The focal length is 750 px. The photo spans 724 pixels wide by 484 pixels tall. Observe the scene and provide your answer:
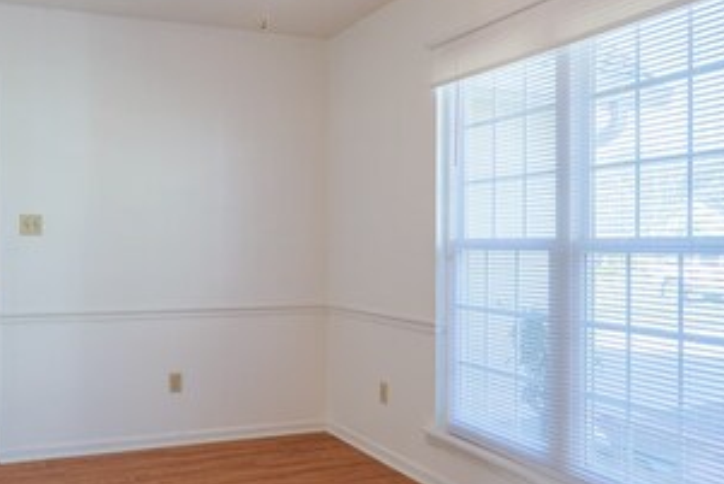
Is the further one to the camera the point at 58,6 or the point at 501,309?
the point at 58,6

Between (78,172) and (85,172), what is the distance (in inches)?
1.6

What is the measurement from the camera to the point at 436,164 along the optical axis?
369cm

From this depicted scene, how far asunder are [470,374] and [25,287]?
2414 millimetres

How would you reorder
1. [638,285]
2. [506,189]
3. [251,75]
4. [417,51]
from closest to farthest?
1. [638,285]
2. [506,189]
3. [417,51]
4. [251,75]

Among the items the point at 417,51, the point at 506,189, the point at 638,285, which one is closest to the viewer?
the point at 638,285

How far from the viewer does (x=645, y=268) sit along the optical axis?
2.66m

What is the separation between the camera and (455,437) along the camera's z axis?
3.58 m

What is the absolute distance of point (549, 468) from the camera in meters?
3.05

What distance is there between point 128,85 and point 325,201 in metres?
1.41

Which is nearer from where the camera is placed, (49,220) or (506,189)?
(506,189)

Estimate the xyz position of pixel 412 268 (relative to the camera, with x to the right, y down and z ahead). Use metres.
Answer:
(0.24, 0.14, 3.92)

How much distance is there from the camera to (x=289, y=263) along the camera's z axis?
15.5ft

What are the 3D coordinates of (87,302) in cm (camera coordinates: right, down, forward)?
(-157, 34, 414)

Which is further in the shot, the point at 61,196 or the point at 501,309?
the point at 61,196

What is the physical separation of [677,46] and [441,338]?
171 centimetres

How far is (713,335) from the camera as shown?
2.45 meters

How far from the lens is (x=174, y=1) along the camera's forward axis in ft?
13.0

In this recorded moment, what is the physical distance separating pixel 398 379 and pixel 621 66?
202 centimetres

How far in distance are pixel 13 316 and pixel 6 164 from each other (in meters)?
0.83

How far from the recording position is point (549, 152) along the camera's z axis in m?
3.07

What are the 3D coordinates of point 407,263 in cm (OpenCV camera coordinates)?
(22, 11, 396)

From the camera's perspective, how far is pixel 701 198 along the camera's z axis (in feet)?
8.13
